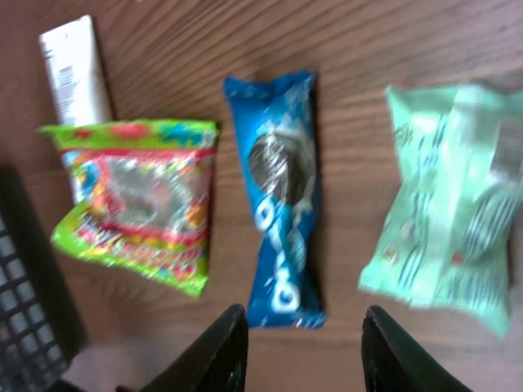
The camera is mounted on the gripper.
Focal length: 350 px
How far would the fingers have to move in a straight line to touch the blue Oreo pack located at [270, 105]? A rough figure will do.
0.15 m.
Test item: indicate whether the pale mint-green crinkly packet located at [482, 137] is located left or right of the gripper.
Right.
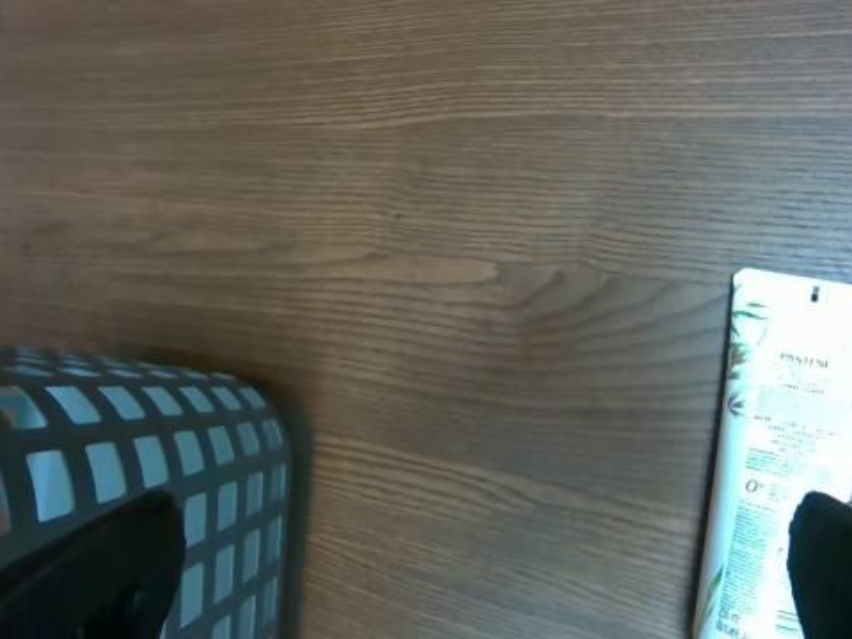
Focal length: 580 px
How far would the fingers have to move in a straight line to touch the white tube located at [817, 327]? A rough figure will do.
0.25 m.
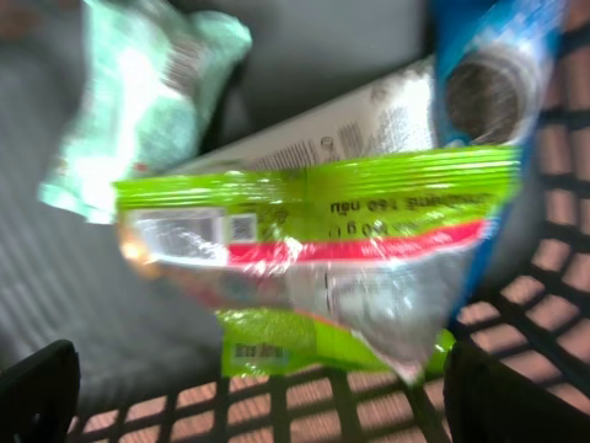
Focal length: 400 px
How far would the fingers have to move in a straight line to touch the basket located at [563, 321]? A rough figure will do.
0.18 m.
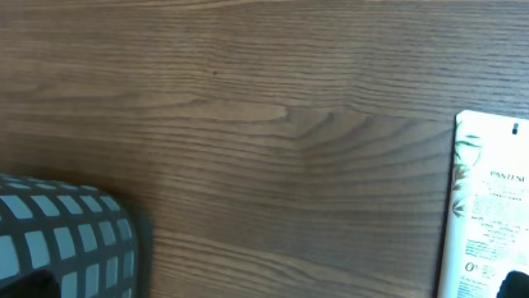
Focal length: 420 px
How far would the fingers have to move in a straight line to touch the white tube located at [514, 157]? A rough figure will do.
0.25 m.
